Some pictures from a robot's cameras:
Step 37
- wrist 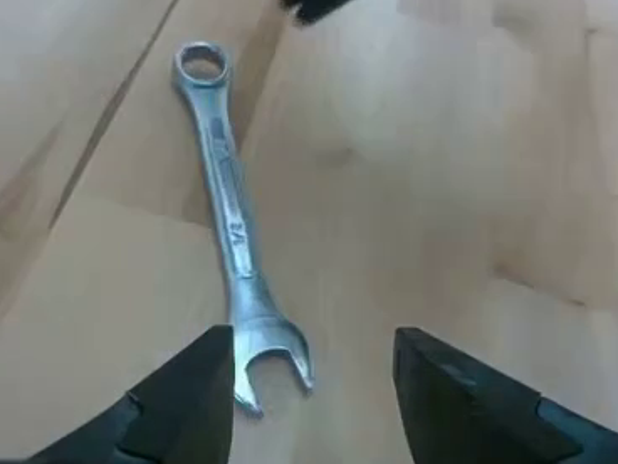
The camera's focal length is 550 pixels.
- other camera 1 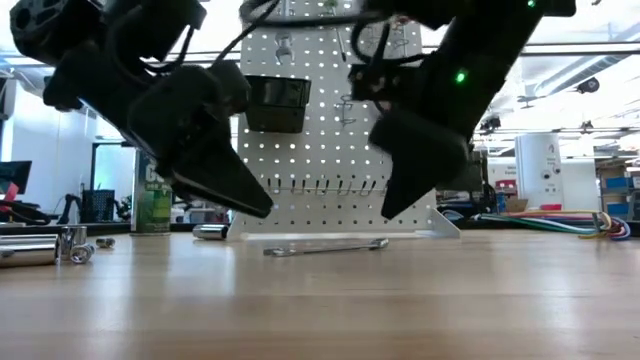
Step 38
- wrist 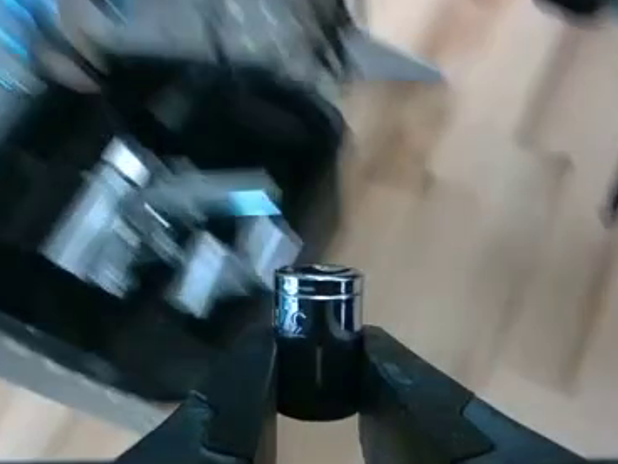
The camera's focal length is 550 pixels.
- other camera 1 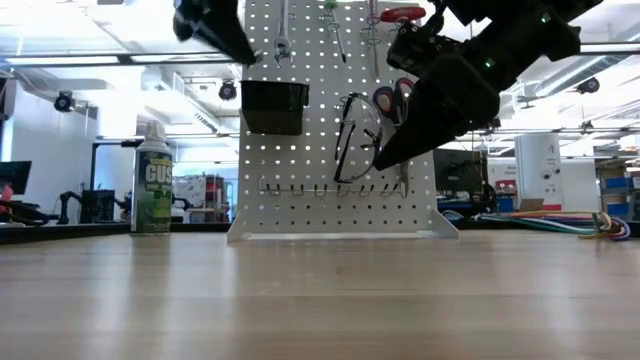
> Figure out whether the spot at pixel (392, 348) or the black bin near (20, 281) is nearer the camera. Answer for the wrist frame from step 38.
The spot at pixel (392, 348), I think.
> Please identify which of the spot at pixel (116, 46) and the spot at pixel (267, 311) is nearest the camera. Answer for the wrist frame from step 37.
The spot at pixel (267, 311), by the look of it.
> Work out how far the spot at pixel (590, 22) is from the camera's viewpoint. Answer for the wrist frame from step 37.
It's 0.265 meters away.
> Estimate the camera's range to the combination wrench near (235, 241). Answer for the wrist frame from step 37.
That's 0.158 meters.
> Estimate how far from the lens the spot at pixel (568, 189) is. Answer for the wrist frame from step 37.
Its depth is about 0.202 meters.
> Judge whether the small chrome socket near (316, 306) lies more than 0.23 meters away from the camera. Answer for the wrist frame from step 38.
No
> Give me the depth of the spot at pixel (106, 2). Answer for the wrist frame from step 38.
Close to 0.191 meters.
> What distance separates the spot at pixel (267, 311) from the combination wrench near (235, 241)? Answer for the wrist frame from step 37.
approx 0.024 meters
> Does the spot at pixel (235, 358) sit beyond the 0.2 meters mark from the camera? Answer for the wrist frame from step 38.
No
